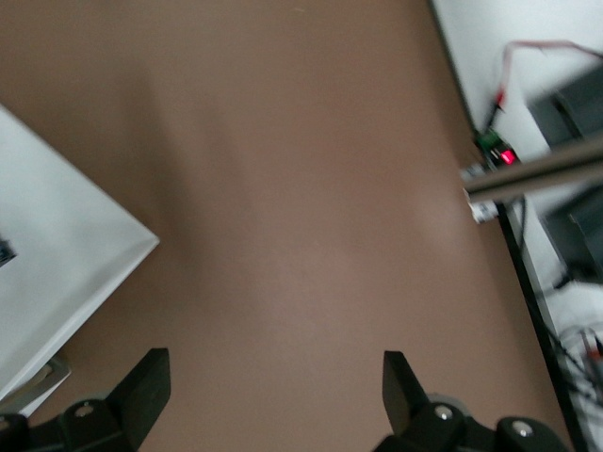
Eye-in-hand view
**What's the as-the-crow-flies distance from the spot at pixel 474,286 to the spot at pixel 575,47? Use cm. Round it. Format: JSON**
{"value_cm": 40}

**What depth would a depth sensor at the camera report for the spot at pixel 508,408? Use cm. Round it. Format: JSON**
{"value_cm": 52}

**Which of the spot at pixel 156,294 and the spot at pixel 418,58 is the camera farther from? Format: JSON**
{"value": "spot at pixel 418,58"}

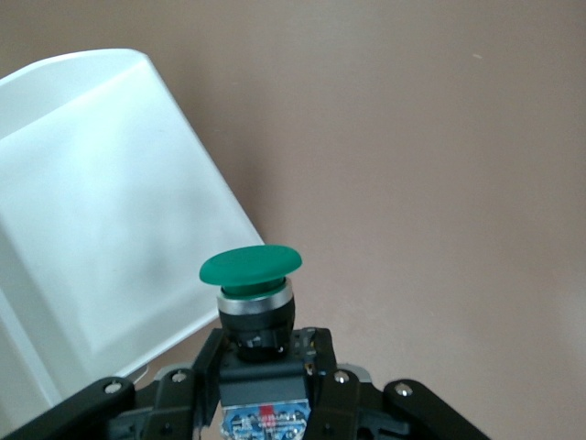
**What's the as-the-crow-flies distance from the spot at pixel 240,421 to the spot at pixel 499,156? Use cm. Round it. Format: JSON**
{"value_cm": 43}

**What depth would a depth sensor at the camera report for the spot at pixel 504,197? Use cm. Round it. Format: JSON**
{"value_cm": 42}

**Which of the spot at pixel 319,416 and the spot at pixel 53,129 is the camera farther from? Format: JSON**
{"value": "spot at pixel 53,129"}

